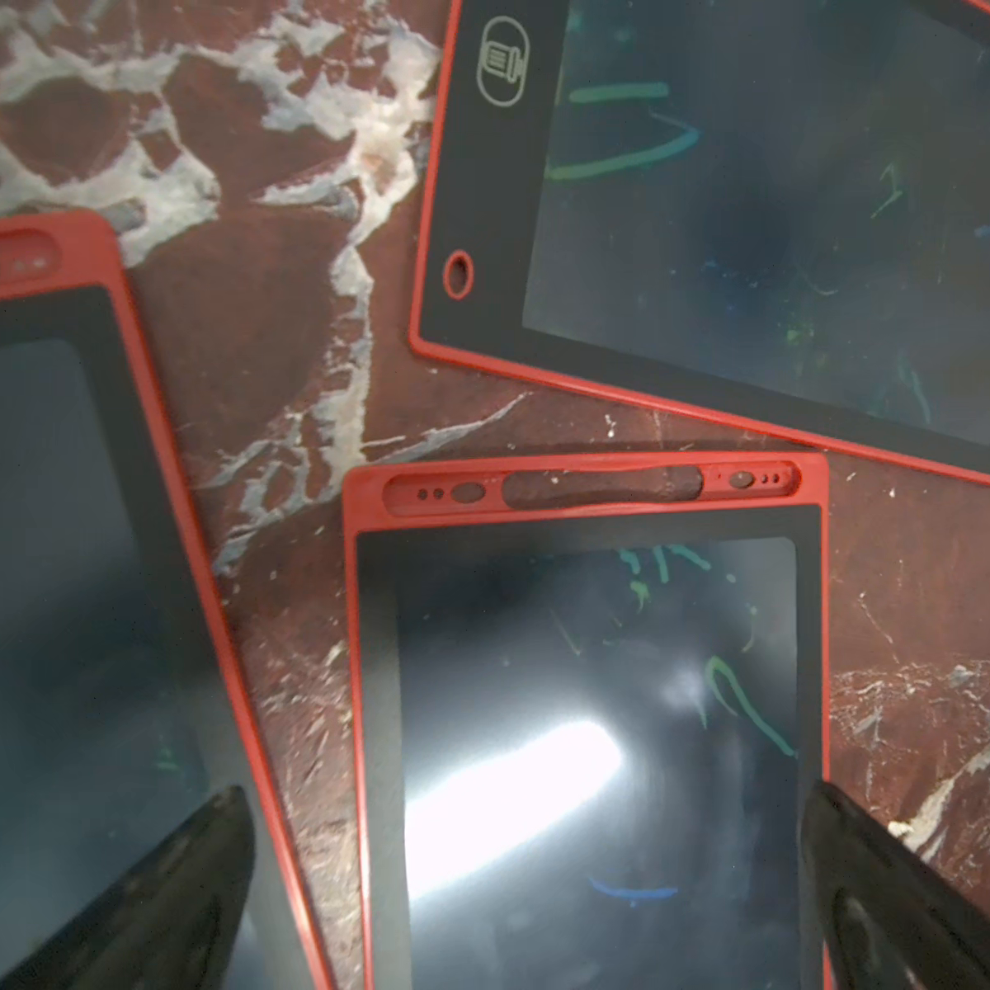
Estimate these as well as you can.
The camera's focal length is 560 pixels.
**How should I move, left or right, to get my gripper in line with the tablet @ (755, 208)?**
Looks like right.

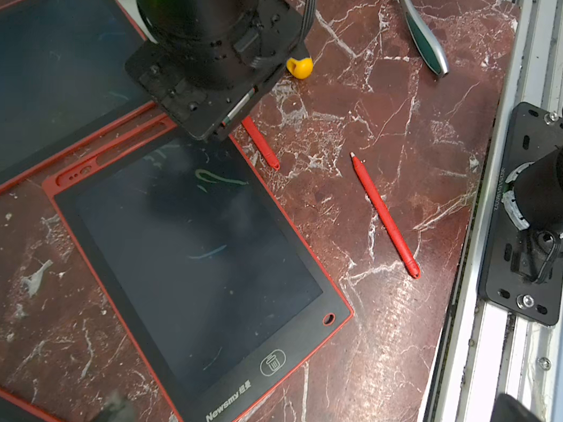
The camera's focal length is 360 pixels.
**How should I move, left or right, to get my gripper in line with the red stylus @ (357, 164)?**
Looks like right.

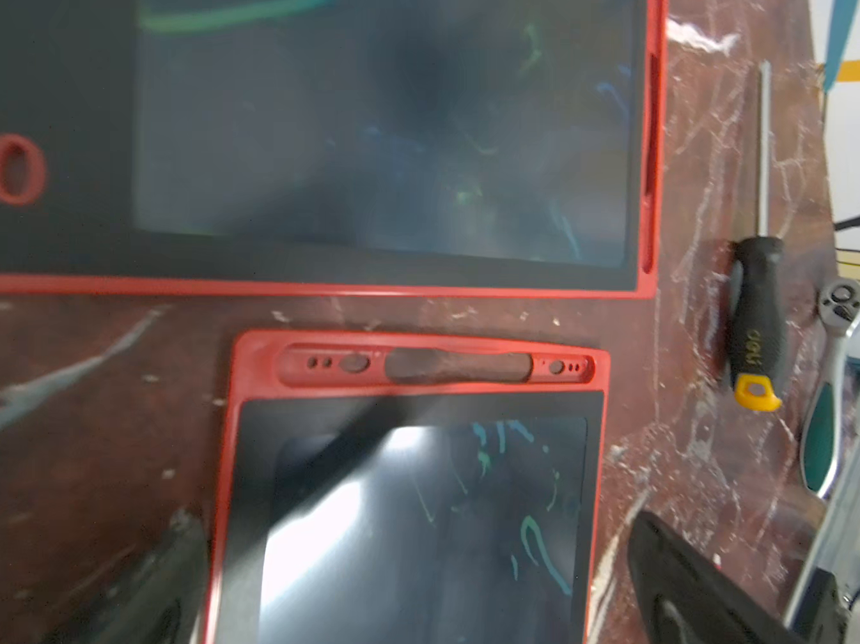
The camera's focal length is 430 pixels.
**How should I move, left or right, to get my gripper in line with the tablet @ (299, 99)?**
Looks like left.

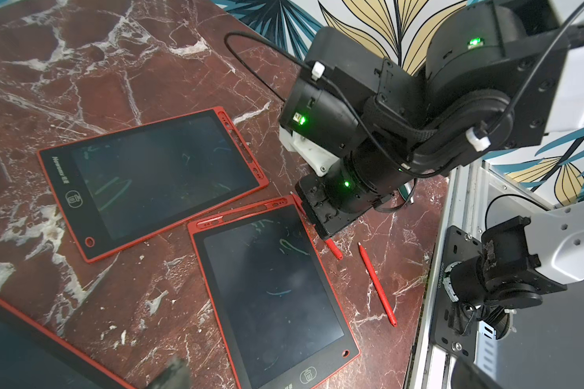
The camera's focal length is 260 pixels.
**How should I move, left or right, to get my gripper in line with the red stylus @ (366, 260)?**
Looks like right.

